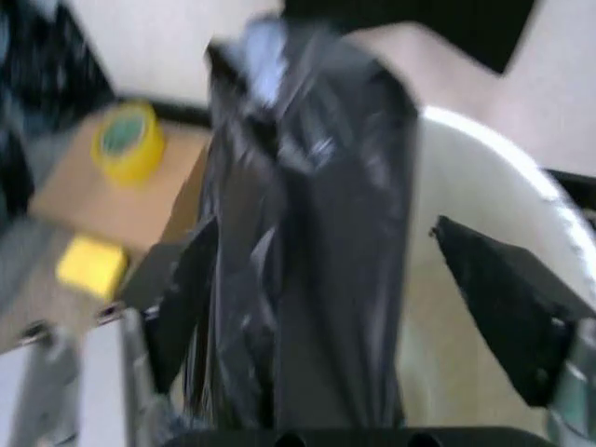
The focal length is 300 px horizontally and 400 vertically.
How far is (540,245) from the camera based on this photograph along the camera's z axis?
0.23 meters

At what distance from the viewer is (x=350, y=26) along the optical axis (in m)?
0.40

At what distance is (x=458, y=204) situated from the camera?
291 millimetres

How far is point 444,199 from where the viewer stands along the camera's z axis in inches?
11.86

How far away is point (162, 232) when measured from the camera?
1.641ft

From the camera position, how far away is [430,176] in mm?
302

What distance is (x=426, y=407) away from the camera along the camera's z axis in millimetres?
377
